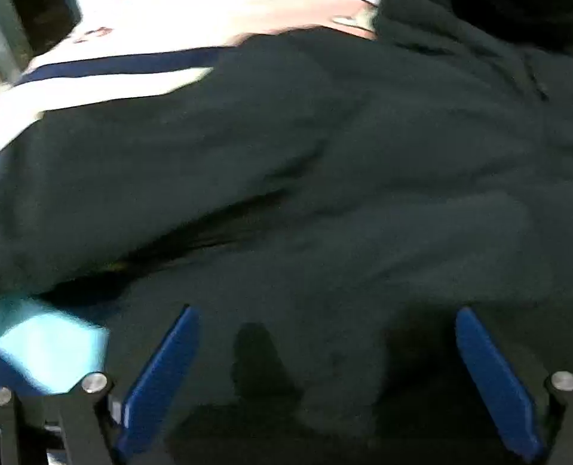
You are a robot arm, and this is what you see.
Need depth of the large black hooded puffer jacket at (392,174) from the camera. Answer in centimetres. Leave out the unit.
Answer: 19.4
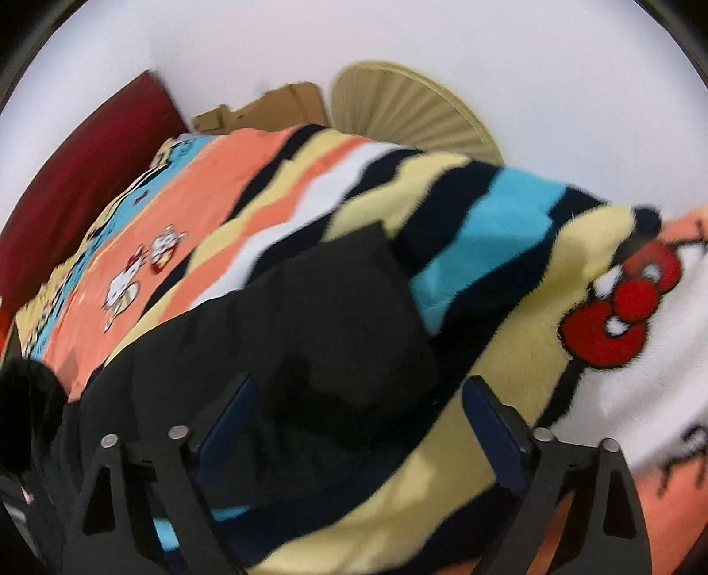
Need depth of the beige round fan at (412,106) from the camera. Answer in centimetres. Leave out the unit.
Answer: 26.6
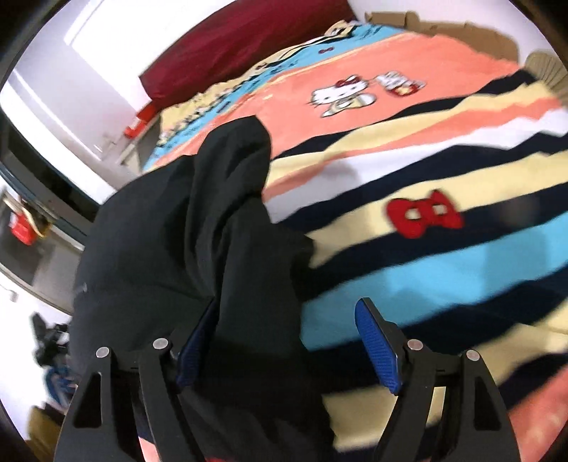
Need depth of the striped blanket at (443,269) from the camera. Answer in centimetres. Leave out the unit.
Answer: 13.3
